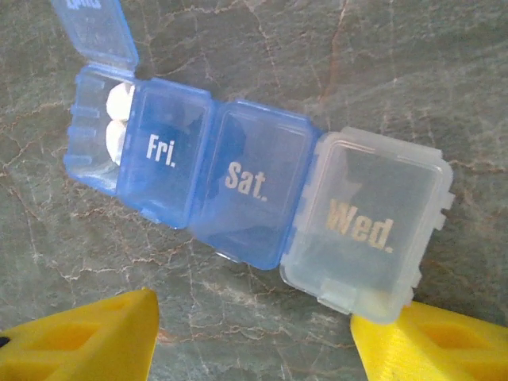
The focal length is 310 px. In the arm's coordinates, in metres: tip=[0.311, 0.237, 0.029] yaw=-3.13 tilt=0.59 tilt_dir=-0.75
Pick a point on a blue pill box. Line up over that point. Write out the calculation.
Blue pill box: pixel (254, 191)
Spot straight below the gripper: (273, 291)
Offset right in the image ≈ 0.002 m
Offset up in the image ≈ 0.035 m
Image right, in the arm's axes = (cos(yaw), sin(yaw)) = (cos(-3.13), sin(-3.13)) = (-1.000, -0.012)
Image up, in the arm's axes = (-sin(yaw), cos(yaw)) = (0.012, -1.000)
Move = offset right × image right + offset up × image up = 0.002 × (-1.000, -0.012) + 0.035 × (0.012, -1.000) = (-0.002, -0.035) m
New position = tip + move = (0.311, 0.237) + (-0.002, -0.035) = (0.309, 0.202) m
Length of the move = √((-0.002)² + (-0.035)²) = 0.035 m
Already lined up (within 0.02 m)? 0.035 ≥ 0.02, so no
